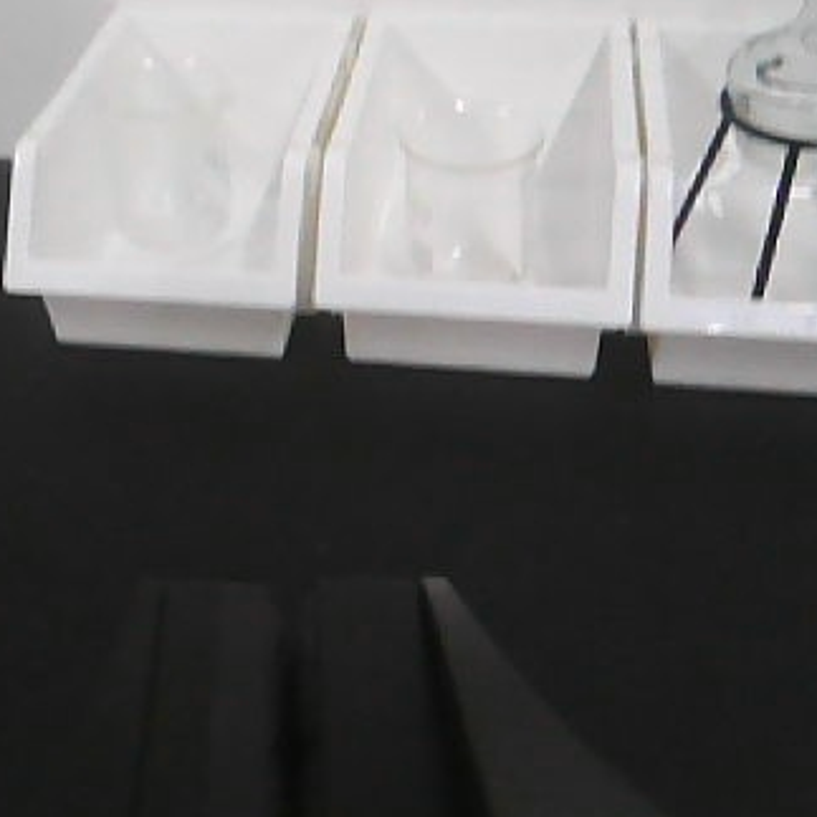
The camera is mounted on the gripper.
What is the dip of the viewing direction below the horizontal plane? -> 41°.
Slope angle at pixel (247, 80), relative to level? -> 70°.
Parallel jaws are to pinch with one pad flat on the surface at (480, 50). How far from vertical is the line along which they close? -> 82°.
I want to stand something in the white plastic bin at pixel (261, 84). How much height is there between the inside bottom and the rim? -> 107 mm.
